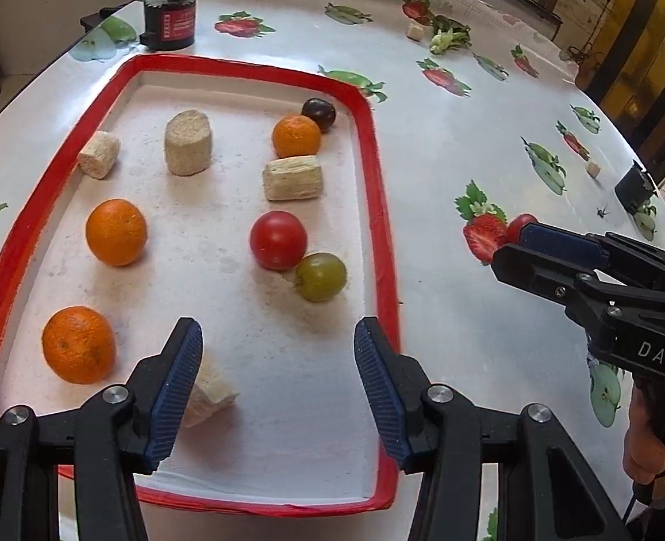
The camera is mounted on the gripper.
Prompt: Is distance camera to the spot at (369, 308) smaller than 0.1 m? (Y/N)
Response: N

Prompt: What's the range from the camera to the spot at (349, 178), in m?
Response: ~0.254 m

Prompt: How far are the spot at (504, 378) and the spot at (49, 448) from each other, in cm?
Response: ~23.9 cm

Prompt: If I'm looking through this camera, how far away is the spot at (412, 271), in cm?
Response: ~23.0 cm

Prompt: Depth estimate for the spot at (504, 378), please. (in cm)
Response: ~21.0 cm

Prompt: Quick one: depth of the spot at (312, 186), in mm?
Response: ~216 mm

